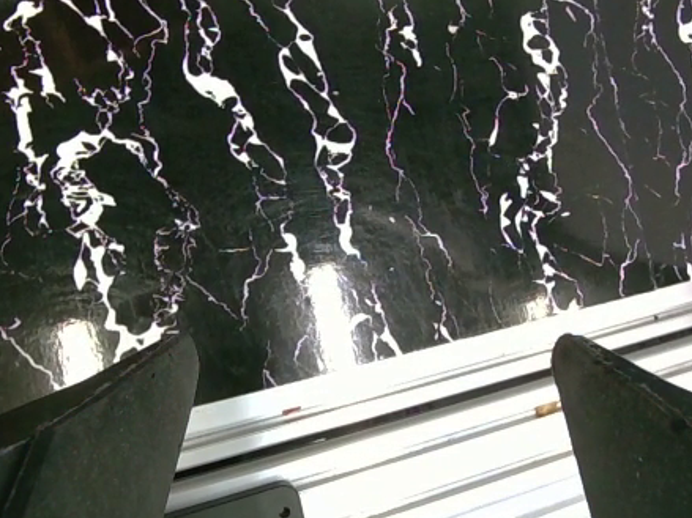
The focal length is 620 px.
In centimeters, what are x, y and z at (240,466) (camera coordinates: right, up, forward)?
(-5.9, -11.7, 34.7)

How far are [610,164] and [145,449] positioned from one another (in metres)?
0.383

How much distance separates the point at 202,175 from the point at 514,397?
0.766 ft

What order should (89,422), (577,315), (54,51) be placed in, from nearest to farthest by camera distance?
(89,422) → (54,51) → (577,315)

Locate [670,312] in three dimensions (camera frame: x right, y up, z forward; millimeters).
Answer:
(228, -38, 415)

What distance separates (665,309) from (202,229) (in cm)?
31.5

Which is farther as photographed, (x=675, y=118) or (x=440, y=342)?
(x=675, y=118)

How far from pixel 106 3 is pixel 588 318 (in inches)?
13.78

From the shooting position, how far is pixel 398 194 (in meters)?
0.379

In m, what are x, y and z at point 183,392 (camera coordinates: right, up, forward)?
(-0.037, -0.030, 0.141)

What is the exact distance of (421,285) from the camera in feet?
1.234

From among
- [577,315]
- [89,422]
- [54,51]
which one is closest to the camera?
[89,422]

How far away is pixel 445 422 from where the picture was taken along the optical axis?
1.218ft

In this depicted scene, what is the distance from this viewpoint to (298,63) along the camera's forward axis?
0.373 metres

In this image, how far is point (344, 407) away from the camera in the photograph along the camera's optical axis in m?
0.360

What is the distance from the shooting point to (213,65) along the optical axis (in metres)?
0.361

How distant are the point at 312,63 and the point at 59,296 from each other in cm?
19.5

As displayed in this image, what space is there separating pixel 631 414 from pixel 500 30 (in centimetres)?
35.5

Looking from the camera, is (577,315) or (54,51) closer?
(54,51)

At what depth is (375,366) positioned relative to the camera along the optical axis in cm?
36.6

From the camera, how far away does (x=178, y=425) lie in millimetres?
138

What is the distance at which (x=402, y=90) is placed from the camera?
1.265 feet

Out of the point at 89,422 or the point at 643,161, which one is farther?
the point at 643,161
